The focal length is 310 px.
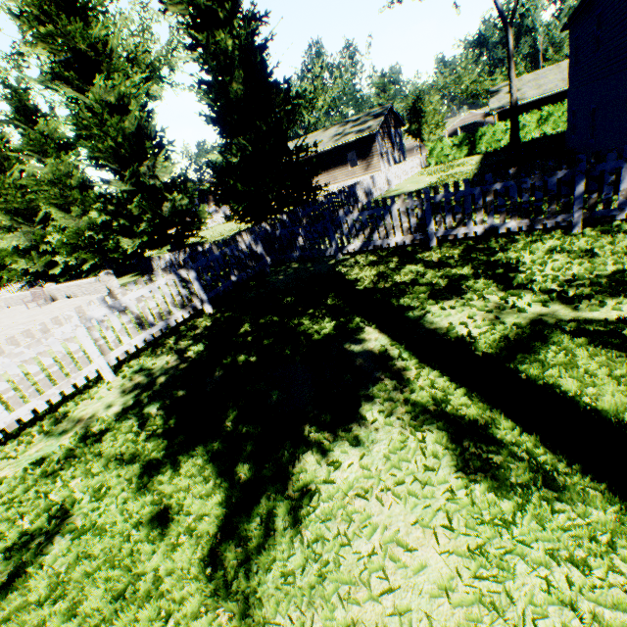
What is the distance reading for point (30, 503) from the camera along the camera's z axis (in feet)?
11.2

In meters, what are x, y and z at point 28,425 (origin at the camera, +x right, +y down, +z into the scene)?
(-4.68, 1.84, 5.16)

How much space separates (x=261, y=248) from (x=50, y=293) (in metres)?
16.4

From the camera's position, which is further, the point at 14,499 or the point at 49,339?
the point at 49,339

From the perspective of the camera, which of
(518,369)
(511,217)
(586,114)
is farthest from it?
(586,114)

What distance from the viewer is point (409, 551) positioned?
202 cm

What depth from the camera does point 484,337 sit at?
3760 mm

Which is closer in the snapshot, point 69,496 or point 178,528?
point 178,528

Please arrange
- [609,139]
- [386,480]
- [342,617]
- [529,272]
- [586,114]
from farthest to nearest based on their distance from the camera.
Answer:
1. [586,114]
2. [609,139]
3. [529,272]
4. [386,480]
5. [342,617]

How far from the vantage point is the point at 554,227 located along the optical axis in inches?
251

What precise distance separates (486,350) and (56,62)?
18.9m

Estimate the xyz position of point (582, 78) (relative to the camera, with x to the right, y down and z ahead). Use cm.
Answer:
(1390, -1213, 1620)

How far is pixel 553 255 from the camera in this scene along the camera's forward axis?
536 cm

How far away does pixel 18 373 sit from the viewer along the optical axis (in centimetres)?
477

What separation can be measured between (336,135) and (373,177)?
1556 centimetres

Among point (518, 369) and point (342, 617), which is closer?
point (342, 617)

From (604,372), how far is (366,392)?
2.17 metres

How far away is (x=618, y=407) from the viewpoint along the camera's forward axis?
2.48 meters

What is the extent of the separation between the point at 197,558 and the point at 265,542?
529 millimetres

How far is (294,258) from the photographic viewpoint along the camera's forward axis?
33.1ft

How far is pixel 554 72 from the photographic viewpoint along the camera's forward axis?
28750 mm

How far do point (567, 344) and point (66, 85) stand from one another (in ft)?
63.3

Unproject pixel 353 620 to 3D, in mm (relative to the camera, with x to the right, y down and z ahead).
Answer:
(226, 1750, 1786)
